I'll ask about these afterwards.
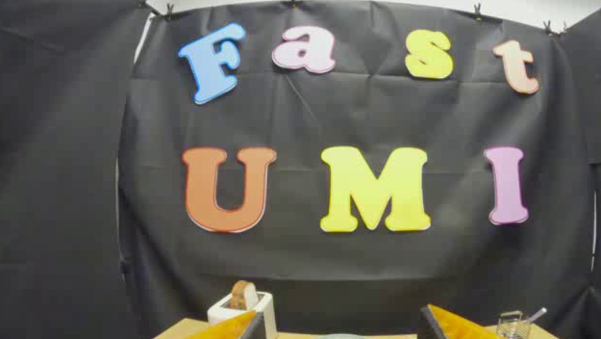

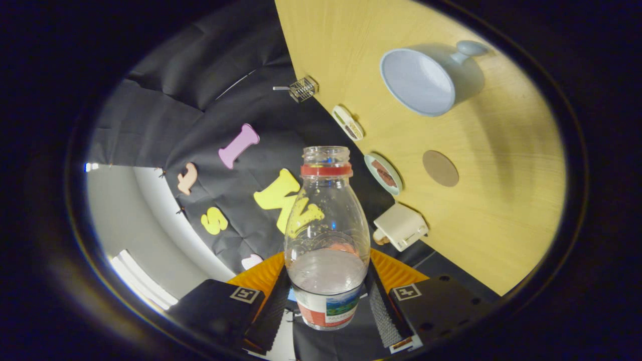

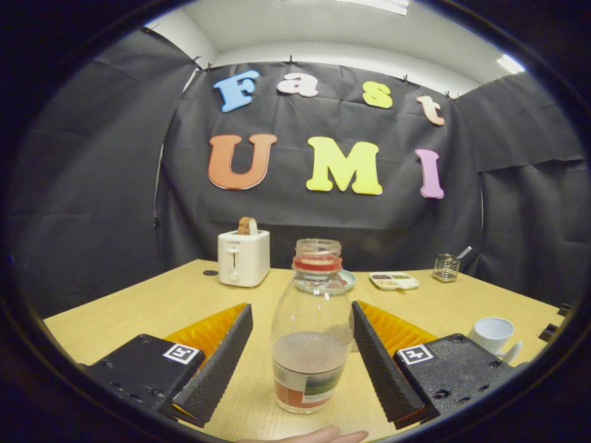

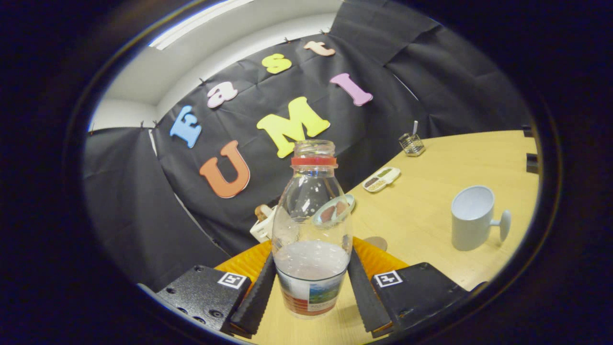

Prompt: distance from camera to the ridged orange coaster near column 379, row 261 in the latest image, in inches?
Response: 3.6 inches

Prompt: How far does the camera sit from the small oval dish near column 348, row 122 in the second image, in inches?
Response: 22.3 inches

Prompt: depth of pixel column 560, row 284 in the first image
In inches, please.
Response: 31.7 inches

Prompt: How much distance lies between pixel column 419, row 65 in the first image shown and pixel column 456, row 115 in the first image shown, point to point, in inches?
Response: 9.9 inches

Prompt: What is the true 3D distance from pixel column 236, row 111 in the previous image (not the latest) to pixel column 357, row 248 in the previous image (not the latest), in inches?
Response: 38.3 inches

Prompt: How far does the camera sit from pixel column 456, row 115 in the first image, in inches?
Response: 38.8 inches

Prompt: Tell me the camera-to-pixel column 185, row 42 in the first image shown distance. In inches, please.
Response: 44.8 inches

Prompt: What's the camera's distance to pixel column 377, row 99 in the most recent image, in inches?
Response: 32.5 inches

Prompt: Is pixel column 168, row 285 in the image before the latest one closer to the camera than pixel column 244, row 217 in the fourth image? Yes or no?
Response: Yes

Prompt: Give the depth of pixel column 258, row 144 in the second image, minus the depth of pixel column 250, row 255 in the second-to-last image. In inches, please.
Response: 11.4 inches

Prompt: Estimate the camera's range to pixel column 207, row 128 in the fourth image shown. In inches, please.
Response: 31.7 inches

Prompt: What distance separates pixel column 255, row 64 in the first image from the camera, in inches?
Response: 43.1 inches

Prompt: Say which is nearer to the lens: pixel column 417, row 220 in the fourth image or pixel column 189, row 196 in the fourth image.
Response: Pixel column 417, row 220 in the fourth image

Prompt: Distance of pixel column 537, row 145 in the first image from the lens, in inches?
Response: 36.1 inches

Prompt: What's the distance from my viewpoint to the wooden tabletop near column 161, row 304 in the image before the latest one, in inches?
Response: 14.3 inches

